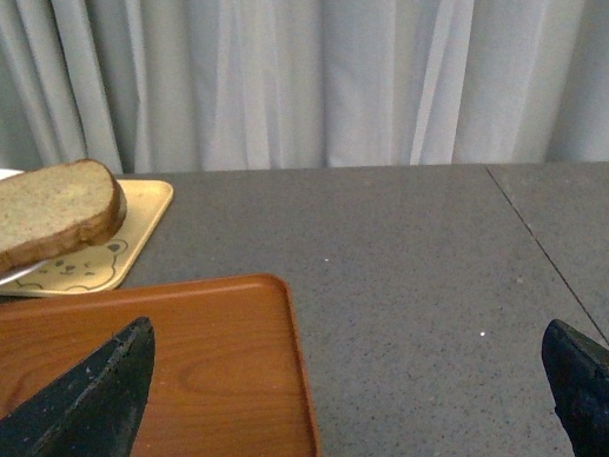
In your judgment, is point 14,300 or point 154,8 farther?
point 154,8

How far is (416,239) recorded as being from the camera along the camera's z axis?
1.775 feet

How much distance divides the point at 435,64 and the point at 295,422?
18.01 inches

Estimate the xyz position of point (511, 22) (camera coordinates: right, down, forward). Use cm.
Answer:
(25.2, -25.0, 56.3)

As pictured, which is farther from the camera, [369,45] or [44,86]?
[44,86]

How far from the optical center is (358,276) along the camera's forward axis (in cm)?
48.7

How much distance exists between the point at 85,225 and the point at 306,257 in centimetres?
22.6

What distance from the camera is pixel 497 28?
0.571 metres

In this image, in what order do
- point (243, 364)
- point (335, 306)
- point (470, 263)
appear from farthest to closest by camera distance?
1. point (470, 263)
2. point (335, 306)
3. point (243, 364)

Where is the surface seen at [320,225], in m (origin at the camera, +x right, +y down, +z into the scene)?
(0.020, -0.004, 0.569)

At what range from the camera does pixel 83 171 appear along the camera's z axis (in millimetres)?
499

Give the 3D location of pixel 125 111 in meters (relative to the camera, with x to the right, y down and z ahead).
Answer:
(-0.251, -0.164, 0.657)

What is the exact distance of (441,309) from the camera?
1.462 ft

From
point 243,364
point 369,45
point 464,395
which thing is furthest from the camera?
point 369,45

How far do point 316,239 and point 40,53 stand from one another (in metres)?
0.418

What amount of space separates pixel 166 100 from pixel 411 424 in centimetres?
51.9

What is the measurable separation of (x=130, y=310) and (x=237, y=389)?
147mm

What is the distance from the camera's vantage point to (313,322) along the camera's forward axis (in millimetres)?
433

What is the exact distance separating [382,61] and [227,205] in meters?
0.267

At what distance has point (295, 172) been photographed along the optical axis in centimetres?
68.8

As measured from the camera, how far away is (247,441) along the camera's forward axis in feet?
1.100

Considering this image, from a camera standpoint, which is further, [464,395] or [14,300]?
[14,300]

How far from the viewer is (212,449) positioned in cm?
33.1
